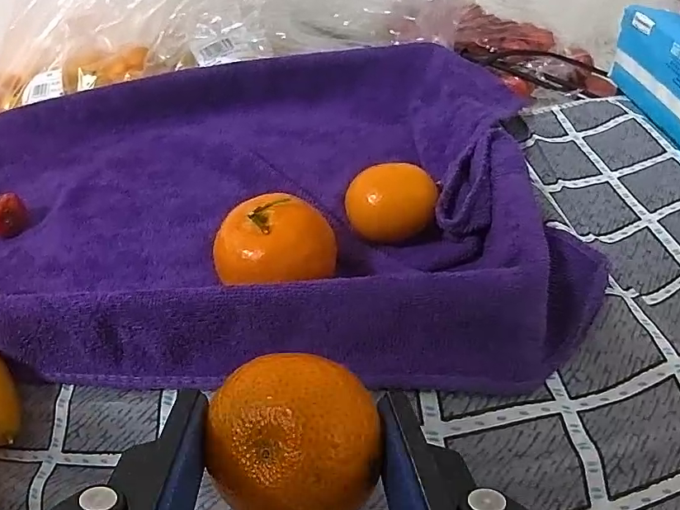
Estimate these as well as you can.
As the camera sees it, on which side, right or left, is the smaller orange at (390, 202) free to be touched without a sideways swipe also catching the small red fruit at (5, 214)?
1) right 2) left
Answer:
1
Moving sideways at a steady speed, the small red fruit at (5, 214) would exit the picture slowest by heading which way, right or left?
1) right 2) left
Answer:
1
